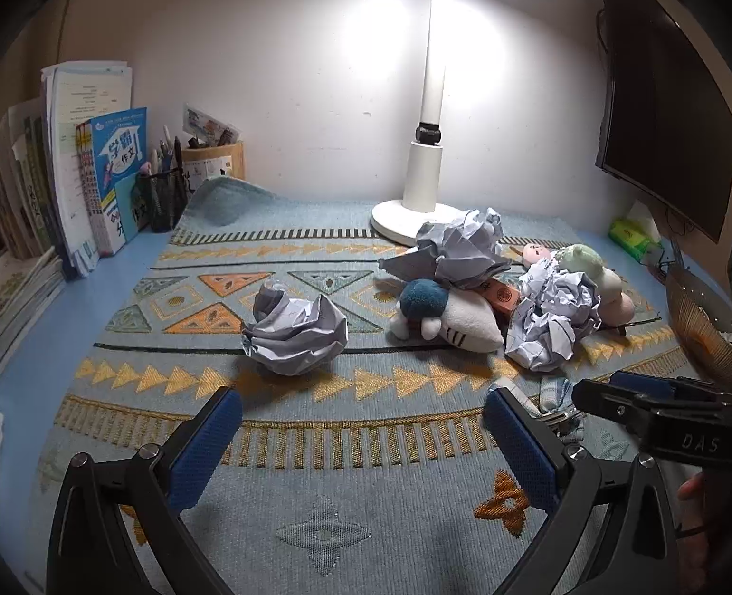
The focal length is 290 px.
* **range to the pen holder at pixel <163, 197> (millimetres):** 349
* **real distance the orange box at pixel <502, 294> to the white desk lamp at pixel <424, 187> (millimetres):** 231
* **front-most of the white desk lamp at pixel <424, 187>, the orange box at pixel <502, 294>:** orange box
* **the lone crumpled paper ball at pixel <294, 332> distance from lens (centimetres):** 16.5
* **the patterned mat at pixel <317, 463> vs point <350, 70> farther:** point <350, 70>
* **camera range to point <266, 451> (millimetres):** 140
